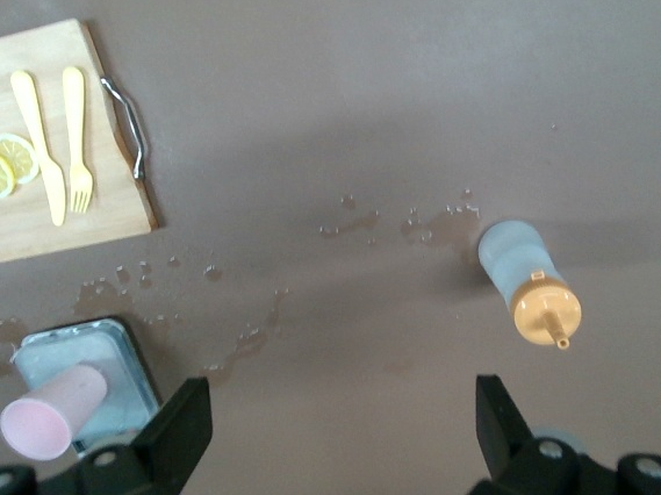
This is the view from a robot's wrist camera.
**Please say if the bottle at pixel x=543, y=306 is on the left or right of the tool.**
Right

**Question for the scene: gripper goes 140 mm ahead in its facing direction — is the bottle at pixel x=543, y=306 still beyond it? Return a boolean.**
True

